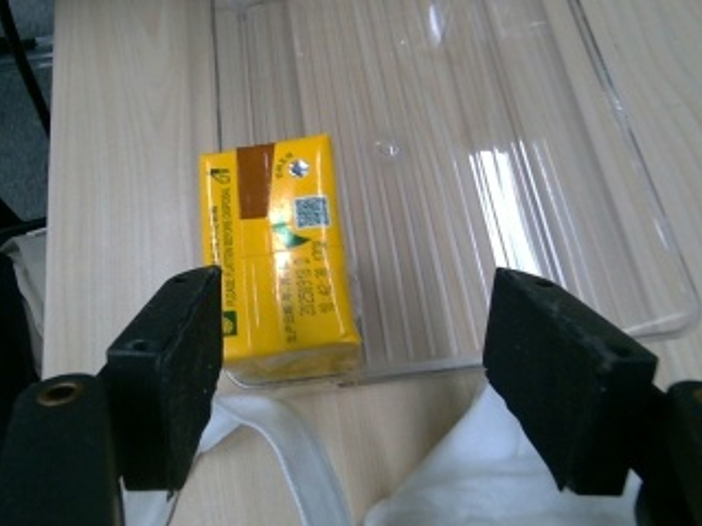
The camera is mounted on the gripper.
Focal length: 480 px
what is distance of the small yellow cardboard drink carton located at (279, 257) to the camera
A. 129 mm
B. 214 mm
A. 129 mm
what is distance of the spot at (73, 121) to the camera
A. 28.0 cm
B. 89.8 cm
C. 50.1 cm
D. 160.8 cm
A. 28.0 cm
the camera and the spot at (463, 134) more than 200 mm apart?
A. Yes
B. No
A. Yes
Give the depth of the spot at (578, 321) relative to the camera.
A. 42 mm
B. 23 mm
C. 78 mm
C. 78 mm
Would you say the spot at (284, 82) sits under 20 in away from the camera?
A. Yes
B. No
A. Yes
